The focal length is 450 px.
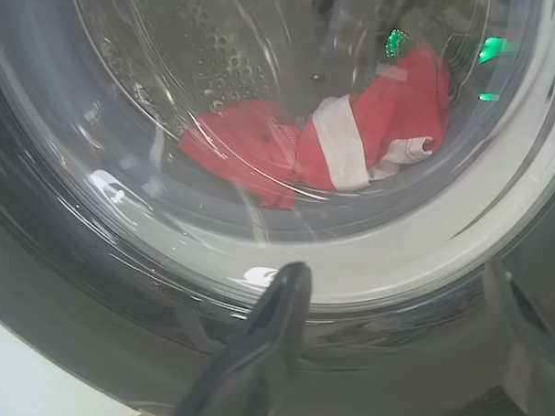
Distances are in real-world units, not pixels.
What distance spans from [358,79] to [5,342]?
0.38m

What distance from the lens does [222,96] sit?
39.9 cm

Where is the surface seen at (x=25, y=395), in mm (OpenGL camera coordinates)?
(-233, -178, -475)

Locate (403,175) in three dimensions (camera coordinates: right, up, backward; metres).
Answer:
(0.102, 0.027, -0.356)

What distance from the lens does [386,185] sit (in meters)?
0.36

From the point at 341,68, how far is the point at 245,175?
12.0cm

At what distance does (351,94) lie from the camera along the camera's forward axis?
389 millimetres

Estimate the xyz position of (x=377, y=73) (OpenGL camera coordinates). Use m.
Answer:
(0.083, 0.113, -0.371)

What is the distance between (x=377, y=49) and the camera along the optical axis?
1.185 feet

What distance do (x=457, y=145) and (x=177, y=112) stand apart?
22.6 centimetres

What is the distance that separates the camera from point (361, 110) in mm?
387

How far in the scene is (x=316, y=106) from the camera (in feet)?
1.31

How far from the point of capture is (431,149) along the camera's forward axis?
34.7cm

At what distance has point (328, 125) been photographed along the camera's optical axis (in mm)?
400

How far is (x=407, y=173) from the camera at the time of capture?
0.35 metres

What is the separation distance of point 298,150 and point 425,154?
0.11 m
